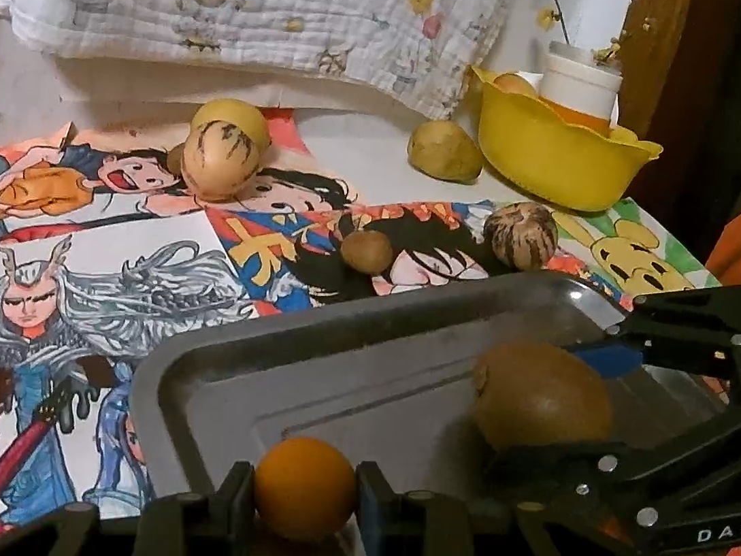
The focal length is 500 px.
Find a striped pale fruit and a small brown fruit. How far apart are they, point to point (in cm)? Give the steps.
Striped pale fruit: pixel (223, 160), depth ≈ 30.3 cm
Small brown fruit: pixel (366, 252), depth ≈ 28.0 cm
Offset in the image plane ≈ 10.9 cm
Depth offset = 30.3 − 28.0 = 2.3 cm
Distance = √(offset in the image plane² + depth offset²) = √(10.9² + 2.3²) = 11.1 cm
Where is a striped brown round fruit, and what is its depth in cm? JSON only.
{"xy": [521, 235], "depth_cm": 30.9}
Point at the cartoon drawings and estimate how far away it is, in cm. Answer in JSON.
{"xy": [28, 303], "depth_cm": 22.1}
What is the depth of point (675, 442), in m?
0.133
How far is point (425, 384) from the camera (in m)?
0.233
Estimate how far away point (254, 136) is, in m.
0.352
